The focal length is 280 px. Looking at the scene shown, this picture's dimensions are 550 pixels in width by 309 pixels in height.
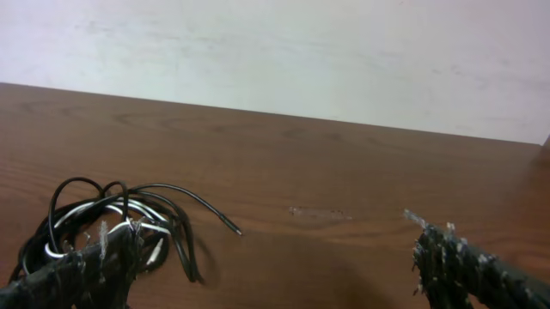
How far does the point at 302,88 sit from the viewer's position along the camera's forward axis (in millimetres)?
592

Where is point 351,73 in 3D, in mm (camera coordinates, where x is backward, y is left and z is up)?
(-566, -160, 162)

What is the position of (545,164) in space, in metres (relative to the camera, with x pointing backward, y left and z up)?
(-0.526, -0.518, -0.022)

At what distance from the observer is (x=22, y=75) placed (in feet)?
2.097

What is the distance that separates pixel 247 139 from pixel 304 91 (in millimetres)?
179

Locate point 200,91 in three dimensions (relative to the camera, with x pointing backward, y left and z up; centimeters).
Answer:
(-61.7, 15.9, 13.6)

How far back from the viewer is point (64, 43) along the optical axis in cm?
59.1

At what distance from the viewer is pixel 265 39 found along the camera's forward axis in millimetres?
548

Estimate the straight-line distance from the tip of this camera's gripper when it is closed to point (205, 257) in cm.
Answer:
21.8

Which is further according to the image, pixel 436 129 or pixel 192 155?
pixel 436 129

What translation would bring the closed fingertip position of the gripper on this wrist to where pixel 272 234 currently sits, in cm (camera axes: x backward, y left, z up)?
(-22.6, -0.1, -5.9)

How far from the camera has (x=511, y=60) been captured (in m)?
0.525

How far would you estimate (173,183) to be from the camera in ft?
1.257

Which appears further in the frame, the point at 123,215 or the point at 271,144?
the point at 271,144

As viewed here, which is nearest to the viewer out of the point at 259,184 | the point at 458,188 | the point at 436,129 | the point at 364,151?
the point at 259,184

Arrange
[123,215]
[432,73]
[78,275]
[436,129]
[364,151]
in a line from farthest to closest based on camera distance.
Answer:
1. [436,129]
2. [432,73]
3. [364,151]
4. [123,215]
5. [78,275]

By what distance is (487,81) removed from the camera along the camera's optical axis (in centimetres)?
54.8

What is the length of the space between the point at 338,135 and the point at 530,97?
0.396 m

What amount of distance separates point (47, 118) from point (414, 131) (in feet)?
2.389

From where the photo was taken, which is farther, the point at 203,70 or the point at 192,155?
the point at 203,70

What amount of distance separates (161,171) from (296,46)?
0.347 m

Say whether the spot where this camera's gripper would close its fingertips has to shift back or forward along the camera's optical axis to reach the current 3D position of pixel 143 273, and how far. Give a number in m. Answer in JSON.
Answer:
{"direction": "forward", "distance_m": 0.171}

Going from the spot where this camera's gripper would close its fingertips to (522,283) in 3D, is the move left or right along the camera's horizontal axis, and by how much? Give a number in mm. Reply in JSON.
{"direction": "right", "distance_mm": 52}

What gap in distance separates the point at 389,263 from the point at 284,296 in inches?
4.88

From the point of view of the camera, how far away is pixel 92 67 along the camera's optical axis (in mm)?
613

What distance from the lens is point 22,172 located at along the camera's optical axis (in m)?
0.372

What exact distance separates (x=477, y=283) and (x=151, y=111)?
1.965 feet
